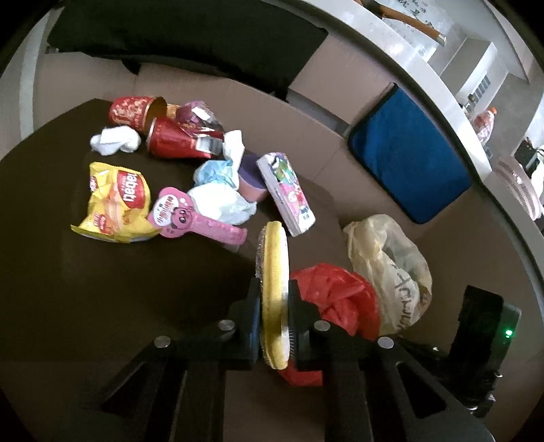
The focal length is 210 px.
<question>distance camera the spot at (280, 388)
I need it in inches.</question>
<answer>6</answer>
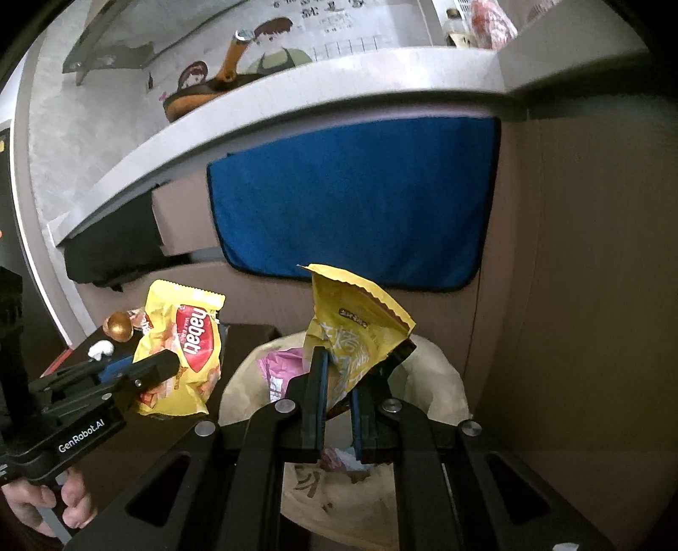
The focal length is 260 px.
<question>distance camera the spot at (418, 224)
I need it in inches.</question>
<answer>11</answer>
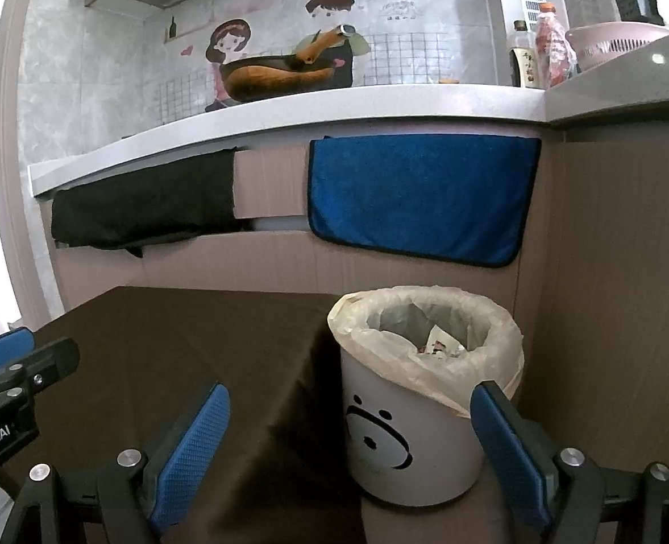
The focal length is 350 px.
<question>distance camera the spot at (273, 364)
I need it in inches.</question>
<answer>16</answer>
